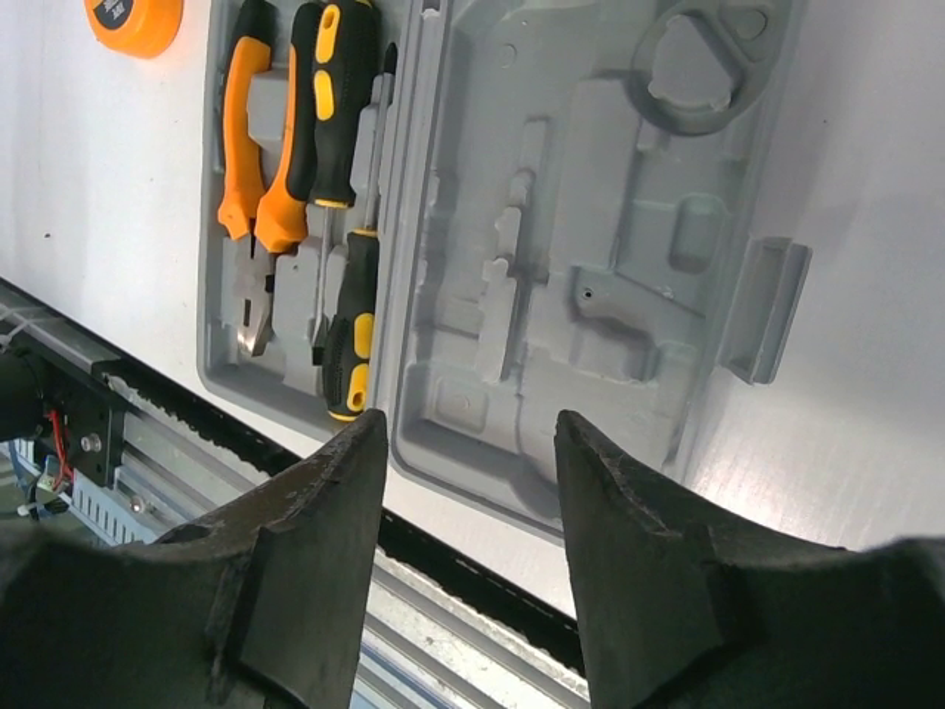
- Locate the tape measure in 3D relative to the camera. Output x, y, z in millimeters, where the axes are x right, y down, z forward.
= (-178, -171, 301)
